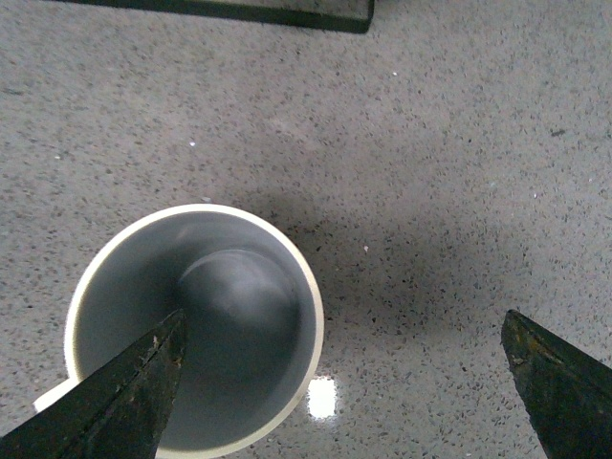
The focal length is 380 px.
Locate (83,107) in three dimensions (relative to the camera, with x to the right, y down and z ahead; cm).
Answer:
(-13.5, -7.7, 22.9)

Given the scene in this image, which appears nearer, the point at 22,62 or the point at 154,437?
the point at 154,437

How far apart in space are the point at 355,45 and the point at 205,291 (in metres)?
0.185

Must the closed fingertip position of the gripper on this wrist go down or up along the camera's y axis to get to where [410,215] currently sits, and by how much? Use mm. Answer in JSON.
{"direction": "up", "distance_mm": 34}

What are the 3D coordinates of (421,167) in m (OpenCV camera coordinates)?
(0.072, -0.042, 0.239)

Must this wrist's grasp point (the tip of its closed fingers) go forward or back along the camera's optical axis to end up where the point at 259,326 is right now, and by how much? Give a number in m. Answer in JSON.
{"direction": "forward", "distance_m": 0.115}

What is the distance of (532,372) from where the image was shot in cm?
8.8

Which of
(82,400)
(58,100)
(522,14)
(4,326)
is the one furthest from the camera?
(522,14)

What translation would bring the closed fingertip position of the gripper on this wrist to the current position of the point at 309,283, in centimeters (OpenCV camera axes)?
(-0.7, -0.6, 2.8)

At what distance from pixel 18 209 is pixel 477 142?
281 millimetres

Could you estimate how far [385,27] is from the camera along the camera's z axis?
256 mm

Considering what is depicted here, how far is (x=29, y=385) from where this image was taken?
20.0 centimetres

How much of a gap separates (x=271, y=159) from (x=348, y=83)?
0.072 meters

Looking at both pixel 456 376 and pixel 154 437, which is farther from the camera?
pixel 456 376

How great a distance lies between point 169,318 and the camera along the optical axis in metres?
0.094

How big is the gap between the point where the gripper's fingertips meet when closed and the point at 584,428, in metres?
0.056

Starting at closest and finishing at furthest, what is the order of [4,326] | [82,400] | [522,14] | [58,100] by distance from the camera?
[82,400] < [4,326] < [58,100] < [522,14]

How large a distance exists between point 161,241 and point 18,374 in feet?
0.430

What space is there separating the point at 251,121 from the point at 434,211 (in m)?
0.126

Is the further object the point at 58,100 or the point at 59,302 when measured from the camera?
the point at 58,100

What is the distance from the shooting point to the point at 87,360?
0.122 metres

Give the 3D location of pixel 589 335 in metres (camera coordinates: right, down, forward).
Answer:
(0.172, 0.062, 0.230)

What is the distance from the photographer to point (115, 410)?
6.8 cm

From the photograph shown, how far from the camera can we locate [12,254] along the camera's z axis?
0.211m

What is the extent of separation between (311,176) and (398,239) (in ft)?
0.214

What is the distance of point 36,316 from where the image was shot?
20.6 cm

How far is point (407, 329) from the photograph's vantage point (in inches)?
8.72
